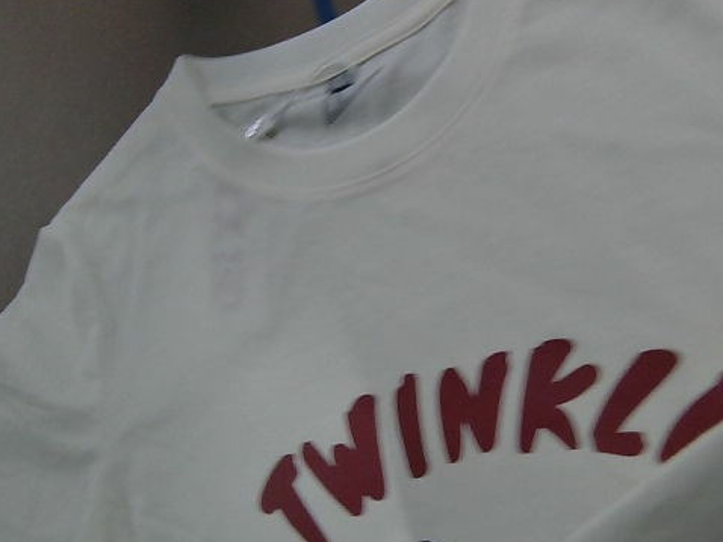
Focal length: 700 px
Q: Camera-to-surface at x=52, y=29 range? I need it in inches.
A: 17.1
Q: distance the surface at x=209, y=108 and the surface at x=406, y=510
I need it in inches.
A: 9.0
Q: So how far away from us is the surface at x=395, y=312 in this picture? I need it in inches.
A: 12.6
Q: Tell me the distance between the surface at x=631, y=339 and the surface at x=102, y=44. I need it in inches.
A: 13.1
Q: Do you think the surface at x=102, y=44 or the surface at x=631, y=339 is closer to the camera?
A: surface at x=631, y=339
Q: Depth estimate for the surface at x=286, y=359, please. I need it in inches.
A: 13.5
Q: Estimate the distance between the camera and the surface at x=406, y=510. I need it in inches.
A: 12.1
